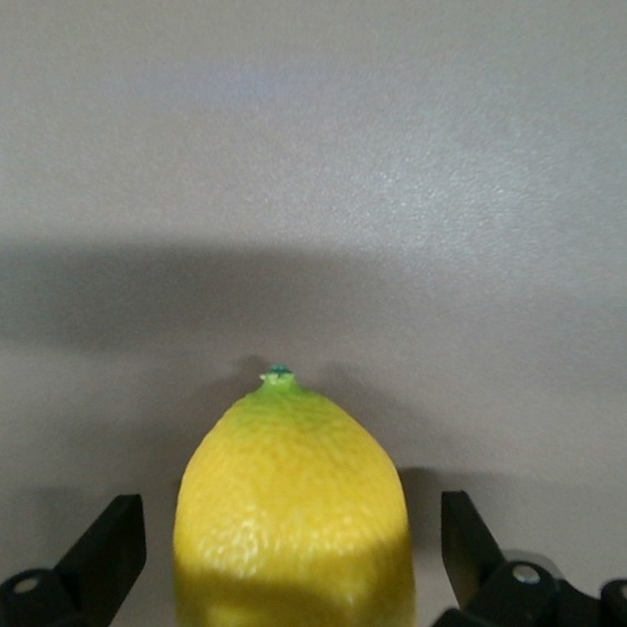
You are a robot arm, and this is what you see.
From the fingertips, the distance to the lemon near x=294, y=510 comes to 0.060 m.
